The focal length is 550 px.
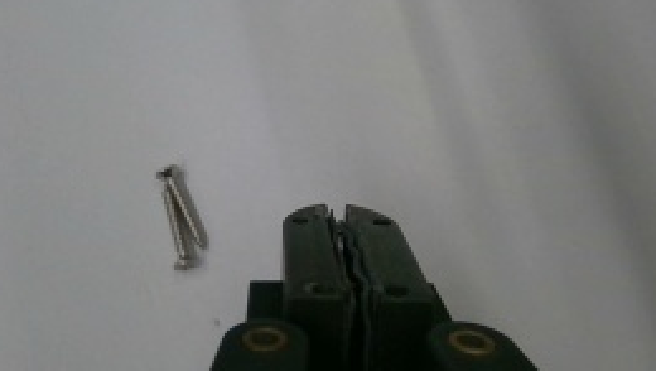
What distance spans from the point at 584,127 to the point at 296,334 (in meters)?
0.123

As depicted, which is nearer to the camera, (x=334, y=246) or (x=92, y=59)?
(x=334, y=246)

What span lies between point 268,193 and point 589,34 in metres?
0.104

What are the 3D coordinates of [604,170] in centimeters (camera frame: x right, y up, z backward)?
(7.5, 0.4, -15.6)

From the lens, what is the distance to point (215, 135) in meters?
0.161

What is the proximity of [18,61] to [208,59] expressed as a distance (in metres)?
0.062

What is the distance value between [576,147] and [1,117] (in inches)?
6.71

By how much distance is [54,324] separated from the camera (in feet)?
0.477

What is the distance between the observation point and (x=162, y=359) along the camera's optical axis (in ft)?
0.468

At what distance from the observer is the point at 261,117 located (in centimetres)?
16.2

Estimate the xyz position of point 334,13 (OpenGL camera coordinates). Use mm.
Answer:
(1, 53, -171)

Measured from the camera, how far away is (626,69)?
0.165 metres

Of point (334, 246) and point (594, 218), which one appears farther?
point (594, 218)

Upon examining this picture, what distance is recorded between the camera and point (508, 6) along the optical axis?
0.562ft

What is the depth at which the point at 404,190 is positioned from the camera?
15.5 centimetres

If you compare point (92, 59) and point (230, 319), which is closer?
point (230, 319)

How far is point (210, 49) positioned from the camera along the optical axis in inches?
6.65
